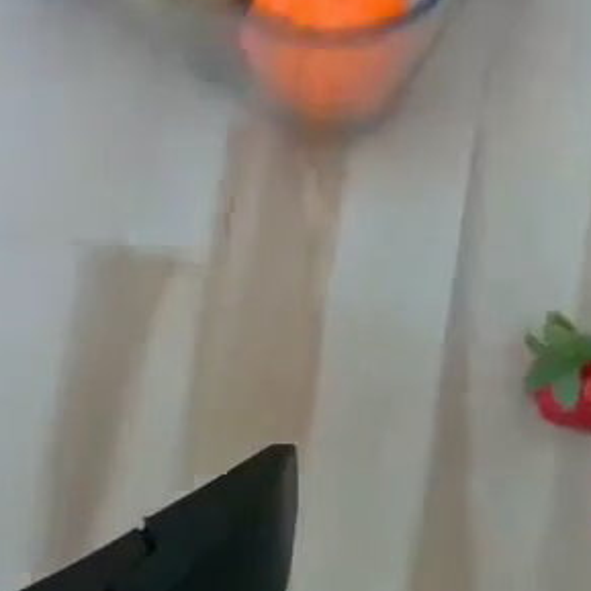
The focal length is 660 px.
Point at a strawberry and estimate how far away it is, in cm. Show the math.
Location: (575, 375)
Edges: (562, 427), (581, 333)
Apparent size = √((581 - 562)² + (427 - 333)²) = 96 px
Actual size ≈ 3.2 cm
Depth = focal length × actual size / apparent size = 660 × 3.2 / 96 = 22.0 cm
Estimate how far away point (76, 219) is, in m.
0.228
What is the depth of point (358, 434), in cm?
23.8
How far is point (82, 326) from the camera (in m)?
0.229
